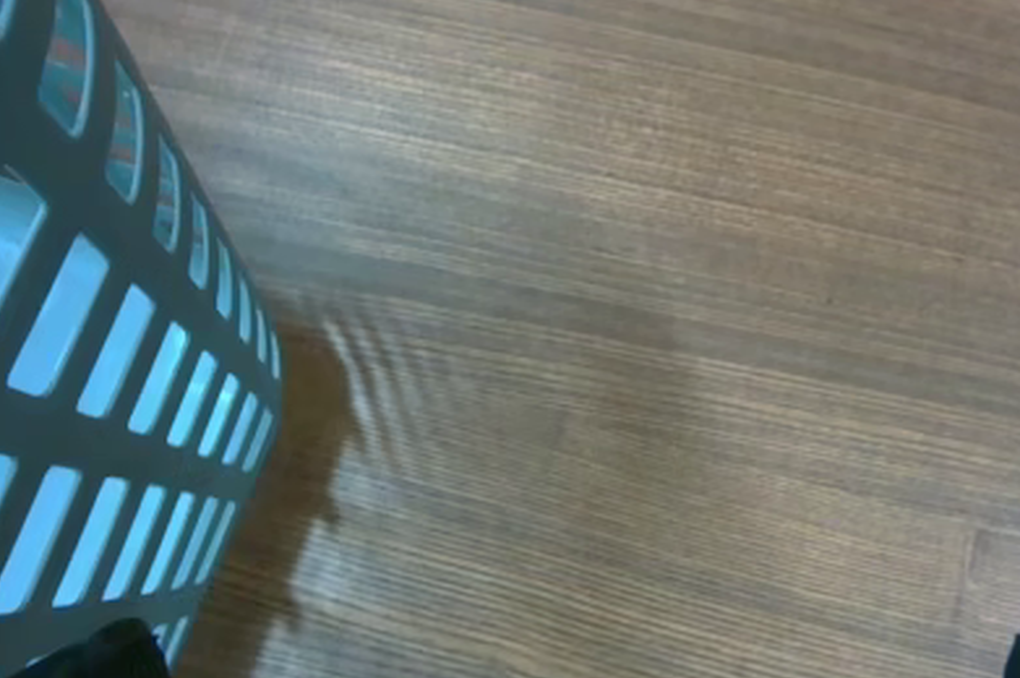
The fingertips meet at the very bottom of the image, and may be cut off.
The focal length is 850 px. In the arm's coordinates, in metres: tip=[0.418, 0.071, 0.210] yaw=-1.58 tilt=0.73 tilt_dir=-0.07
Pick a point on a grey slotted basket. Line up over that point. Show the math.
Grey slotted basket: at (19, 358)
Going straight down, the gripper lands at: (556, 620)
Offset right in the picture ≈ -0.087 m
Offset up in the picture ≈ 0.042 m
Picture right, in the arm's axes = (cos(yaw), sin(yaw)) = (cos(-1.58), sin(-1.58)) = (-0.009, -1.000)
Picture up, in the arm's axes = (-sin(yaw), cos(yaw)) = (1.000, -0.009)
Move = offset right × picture right + offset up × picture up = -0.087 × (-0.009, -1.000) + 0.042 × (1.000, -0.009) = (0.043, 0.087) m
Target = tip + move = (0.418, 0.071) + (0.043, 0.087) = (0.461, 0.158) m
Distance to move = √(0.043² + 0.087²) = 0.097 m
Lined up to begin with (within 0.02 m)? 0.097 ≥ 0.02, so no
